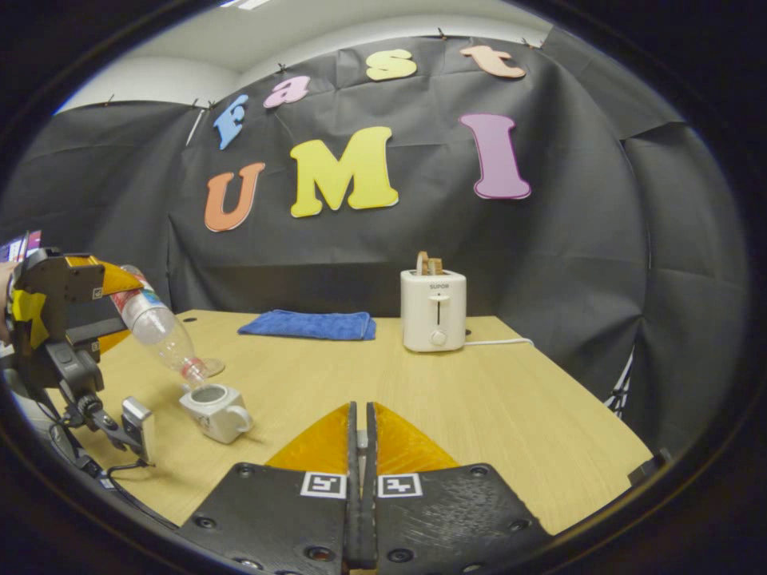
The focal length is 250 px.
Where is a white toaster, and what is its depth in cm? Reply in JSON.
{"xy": [432, 294], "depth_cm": 45.4}
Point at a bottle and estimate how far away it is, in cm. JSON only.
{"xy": [159, 336], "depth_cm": 20.1}
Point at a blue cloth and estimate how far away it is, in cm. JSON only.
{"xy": [322, 326], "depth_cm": 63.3}
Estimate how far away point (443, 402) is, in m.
0.297
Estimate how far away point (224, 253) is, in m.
0.865
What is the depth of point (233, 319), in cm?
76.9
